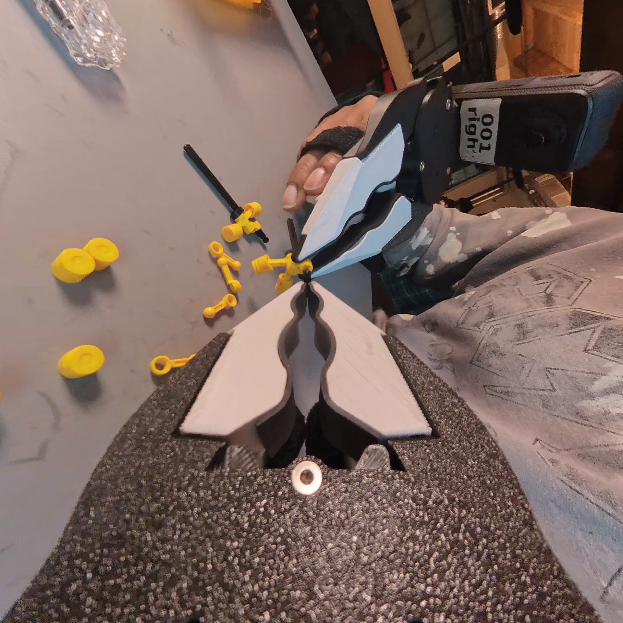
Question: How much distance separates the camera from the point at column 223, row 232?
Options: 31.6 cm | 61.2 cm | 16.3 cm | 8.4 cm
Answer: 16.3 cm

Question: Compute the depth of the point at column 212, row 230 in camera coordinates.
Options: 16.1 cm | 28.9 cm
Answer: 16.1 cm

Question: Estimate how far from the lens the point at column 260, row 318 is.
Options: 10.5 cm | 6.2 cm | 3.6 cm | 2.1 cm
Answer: 10.5 cm

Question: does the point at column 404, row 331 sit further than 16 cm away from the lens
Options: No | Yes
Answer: Yes

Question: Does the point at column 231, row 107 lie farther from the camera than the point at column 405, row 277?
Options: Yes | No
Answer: No

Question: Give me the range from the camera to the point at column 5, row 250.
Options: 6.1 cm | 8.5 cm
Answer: 8.5 cm

